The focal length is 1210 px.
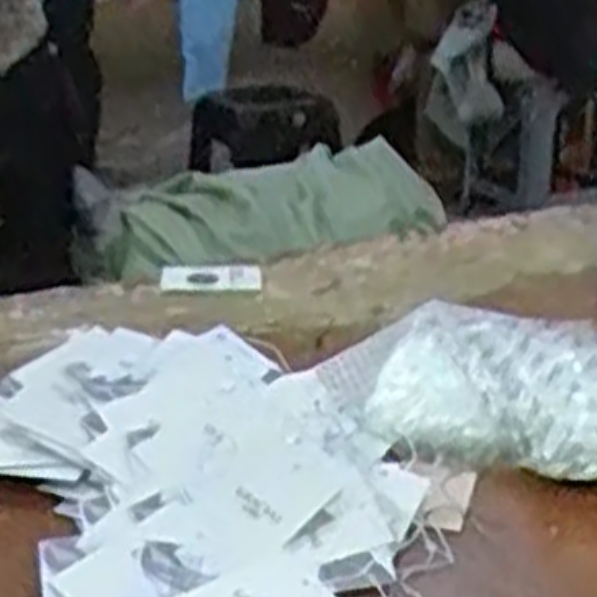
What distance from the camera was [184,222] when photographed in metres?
2.15

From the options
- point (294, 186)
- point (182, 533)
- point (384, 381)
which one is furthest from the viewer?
point (294, 186)

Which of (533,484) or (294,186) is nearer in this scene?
(533,484)

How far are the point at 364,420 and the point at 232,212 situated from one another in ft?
4.55

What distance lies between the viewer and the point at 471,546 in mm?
727

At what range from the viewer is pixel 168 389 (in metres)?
0.81

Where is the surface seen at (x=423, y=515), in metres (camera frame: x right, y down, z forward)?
(0.077, 0.134, 0.739)

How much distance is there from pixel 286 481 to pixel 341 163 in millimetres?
1551

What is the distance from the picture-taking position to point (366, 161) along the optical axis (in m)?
2.19

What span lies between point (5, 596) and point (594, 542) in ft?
1.15

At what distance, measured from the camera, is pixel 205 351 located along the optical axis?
0.85 meters

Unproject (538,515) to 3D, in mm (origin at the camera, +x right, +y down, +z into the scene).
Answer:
(153, 138, 759)

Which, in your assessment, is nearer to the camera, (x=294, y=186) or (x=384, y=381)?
(x=384, y=381)

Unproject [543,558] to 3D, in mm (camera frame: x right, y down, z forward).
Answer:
(148, 157, 717)

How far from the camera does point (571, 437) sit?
30.31 inches

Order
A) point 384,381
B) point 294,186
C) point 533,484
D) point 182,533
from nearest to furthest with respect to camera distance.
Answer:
point 182,533
point 533,484
point 384,381
point 294,186

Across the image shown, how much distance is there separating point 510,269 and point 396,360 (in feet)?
0.95

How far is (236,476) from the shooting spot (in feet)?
2.38

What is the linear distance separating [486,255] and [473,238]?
0.05 meters

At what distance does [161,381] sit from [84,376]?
0.06 metres

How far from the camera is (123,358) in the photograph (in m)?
0.85

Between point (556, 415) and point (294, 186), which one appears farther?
point (294, 186)

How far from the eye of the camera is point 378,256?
1183 millimetres
